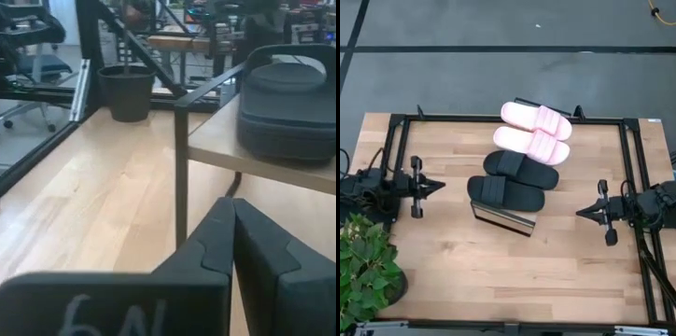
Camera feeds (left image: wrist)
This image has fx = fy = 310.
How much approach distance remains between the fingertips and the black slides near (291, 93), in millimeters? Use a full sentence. The gripper's remaining advance to be level with the black slides near (291, 93) is 173 millimeters.
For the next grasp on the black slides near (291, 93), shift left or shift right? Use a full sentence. Relative to my fingers, the black slides near (291, 93) is on my right.
